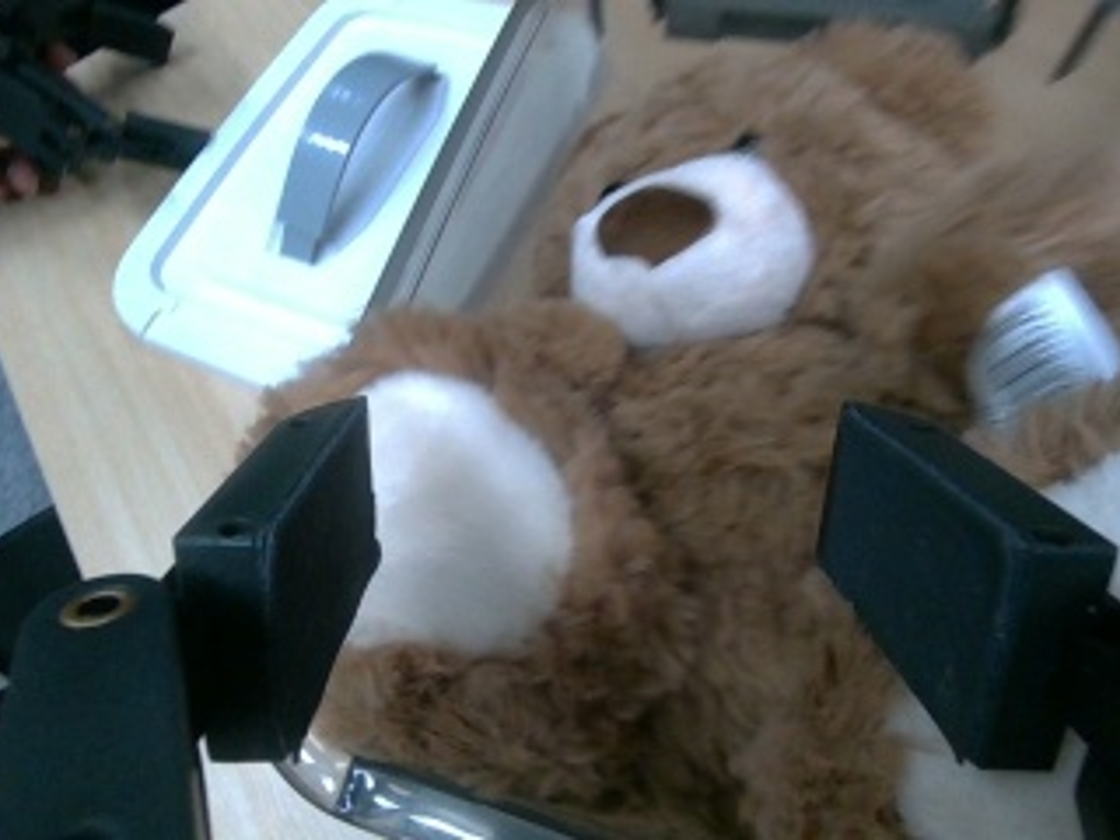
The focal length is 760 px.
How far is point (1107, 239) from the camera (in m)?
0.155
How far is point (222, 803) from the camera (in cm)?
24.7
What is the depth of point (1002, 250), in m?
0.161
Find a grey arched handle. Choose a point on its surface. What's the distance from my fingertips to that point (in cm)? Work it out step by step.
Where the fingertips would meet: at (584, 463), depth ≈ 11.2 cm
Grey arched handle: at (372, 78), depth ≈ 32.8 cm
Ahead = object depth - fingertip depth = 32.8 - 11.2 = 21.6 cm
Right of the fingertips ≈ -7.4 cm
Down from the fingertips ≈ -15.4 cm
Straight-line distance = √(ahead² + right² + down²) = √(21.6² + (-7.4)² + (-15.4)²) = 27.5 cm
